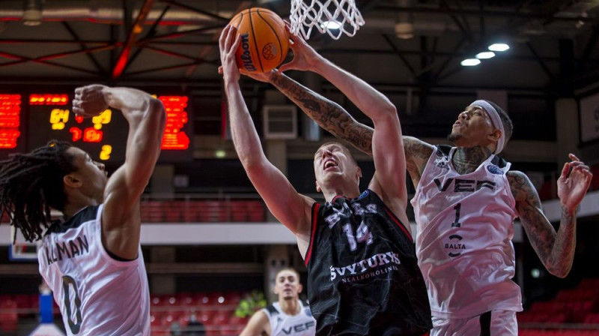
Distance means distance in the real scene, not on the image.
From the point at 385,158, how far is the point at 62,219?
1405 mm

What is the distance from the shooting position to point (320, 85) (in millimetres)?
18719

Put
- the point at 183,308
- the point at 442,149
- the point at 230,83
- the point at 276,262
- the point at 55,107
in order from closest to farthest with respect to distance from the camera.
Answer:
the point at 230,83 → the point at 442,149 → the point at 55,107 → the point at 183,308 → the point at 276,262

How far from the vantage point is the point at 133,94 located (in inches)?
121

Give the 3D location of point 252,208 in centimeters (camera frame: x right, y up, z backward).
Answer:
(-106, -91, -1797)

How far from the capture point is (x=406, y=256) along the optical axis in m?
3.31

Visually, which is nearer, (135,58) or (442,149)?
(442,149)

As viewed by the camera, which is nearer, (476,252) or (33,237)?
(33,237)

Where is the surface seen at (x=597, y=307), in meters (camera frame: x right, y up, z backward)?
(6.17, -2.87, -16.42)

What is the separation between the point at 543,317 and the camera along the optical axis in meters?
16.3

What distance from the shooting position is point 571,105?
19.6 metres

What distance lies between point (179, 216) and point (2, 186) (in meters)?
14.2

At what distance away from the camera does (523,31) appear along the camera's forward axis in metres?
15.9

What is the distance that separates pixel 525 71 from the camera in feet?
66.0

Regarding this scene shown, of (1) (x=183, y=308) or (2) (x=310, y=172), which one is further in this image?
(2) (x=310, y=172)

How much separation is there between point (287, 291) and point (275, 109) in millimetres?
10557

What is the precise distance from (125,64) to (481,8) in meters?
7.18

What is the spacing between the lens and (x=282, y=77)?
4.01 m

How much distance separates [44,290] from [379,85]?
11986 millimetres

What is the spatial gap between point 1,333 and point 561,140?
13485mm

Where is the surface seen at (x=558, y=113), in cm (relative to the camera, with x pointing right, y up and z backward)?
(645, 135, -1973)

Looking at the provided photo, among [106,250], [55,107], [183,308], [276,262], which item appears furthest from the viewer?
[276,262]

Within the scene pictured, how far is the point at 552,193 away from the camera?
18.7 metres
